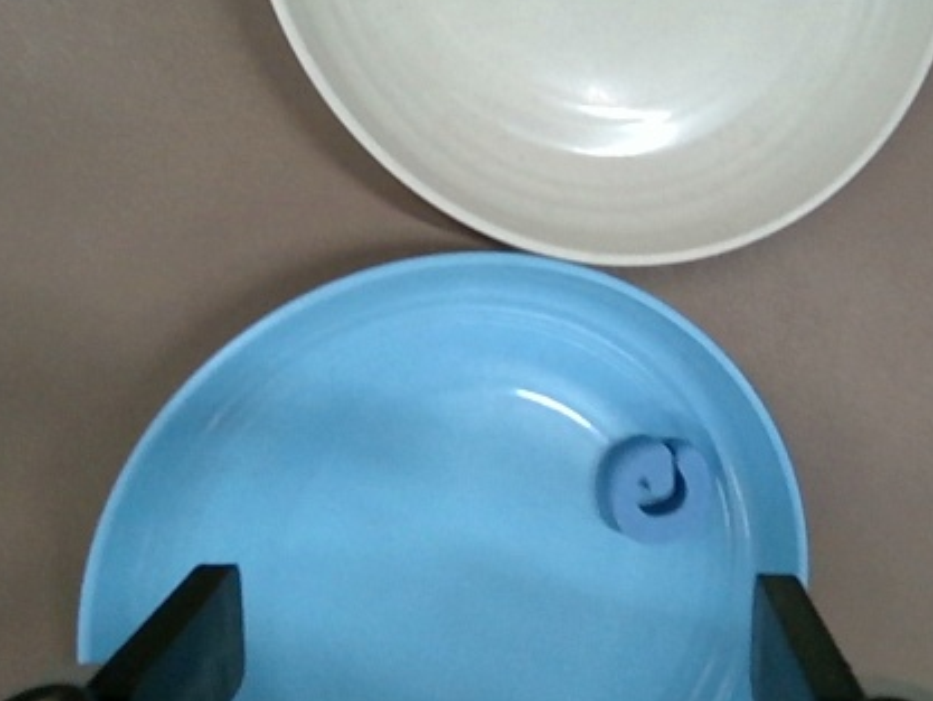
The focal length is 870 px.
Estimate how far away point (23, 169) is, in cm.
21.9
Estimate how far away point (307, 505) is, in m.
0.24
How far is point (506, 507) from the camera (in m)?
0.26
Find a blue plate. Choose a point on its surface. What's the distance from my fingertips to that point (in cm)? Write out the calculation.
Where the fingertips would meet: at (498, 613), depth ≈ 16.4 cm
Blue plate: at (390, 449), depth ≈ 24.3 cm
Forward = object depth − fingertip depth = 24.3 − 16.4 = 7.9 cm
Right of the fingertips ≈ -3.5 cm
Down from the fingertips ≈ -1.6 cm
Distance = √(forward² + right² + down²) = √(7.9² + (-3.5)² + (-1.6)²) = 8.8 cm
